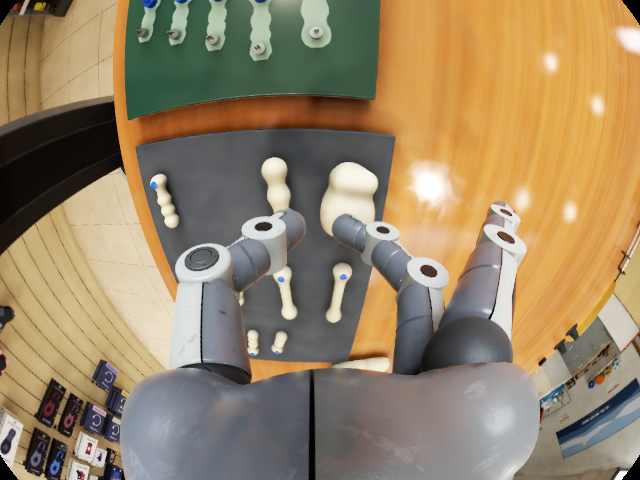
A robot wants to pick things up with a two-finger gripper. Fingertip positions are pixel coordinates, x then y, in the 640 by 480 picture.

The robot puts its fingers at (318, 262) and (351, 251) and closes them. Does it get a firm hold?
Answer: No

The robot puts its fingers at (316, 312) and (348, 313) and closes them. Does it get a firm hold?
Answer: No

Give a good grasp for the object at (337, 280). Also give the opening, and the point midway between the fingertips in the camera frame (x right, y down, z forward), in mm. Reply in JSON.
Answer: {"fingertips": [[324, 290], [350, 291]], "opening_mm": 34, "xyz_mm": [22, 64, 288]}

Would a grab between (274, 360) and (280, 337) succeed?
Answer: No

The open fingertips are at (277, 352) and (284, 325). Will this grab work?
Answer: Yes

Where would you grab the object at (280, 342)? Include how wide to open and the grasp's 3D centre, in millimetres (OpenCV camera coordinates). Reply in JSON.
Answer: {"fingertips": [[269, 337], [289, 342]], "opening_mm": 35, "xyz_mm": [-66, 163, 351]}

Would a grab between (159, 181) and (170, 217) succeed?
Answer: No

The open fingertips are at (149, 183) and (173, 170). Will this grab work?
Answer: Yes

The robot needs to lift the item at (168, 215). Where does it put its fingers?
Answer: [[147, 191], [191, 207]]

